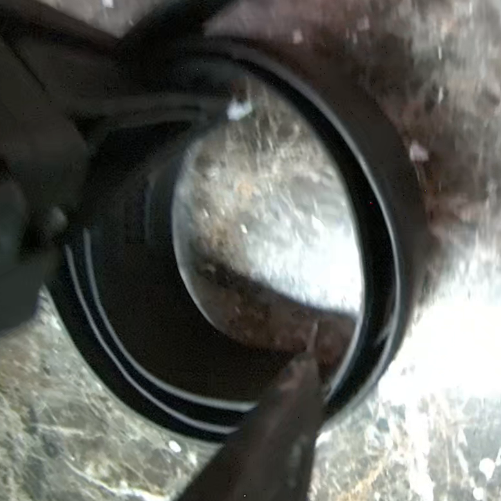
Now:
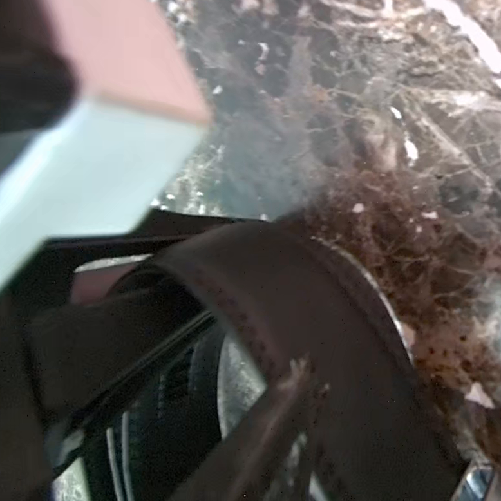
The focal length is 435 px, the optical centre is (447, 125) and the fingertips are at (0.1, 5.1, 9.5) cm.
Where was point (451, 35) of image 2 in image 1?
out of view
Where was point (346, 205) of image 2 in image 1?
[286, 39]
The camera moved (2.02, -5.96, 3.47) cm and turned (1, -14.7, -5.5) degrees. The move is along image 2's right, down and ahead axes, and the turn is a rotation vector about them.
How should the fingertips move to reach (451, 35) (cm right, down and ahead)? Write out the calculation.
Match in image 1: out of view, so can't triangulate
Depth by eye ≈ 13.3 cm
Right of the camera ≈ 0.1 cm
Down from the camera ≈ -2.5 cm
From the fingertips = (right, down, depth) - fingertips = (0.1, -2.5, 13.3) - (0.1, 5.1, 9.5) = (0.0, -7.6, 3.8) cm
Between the fingers? no
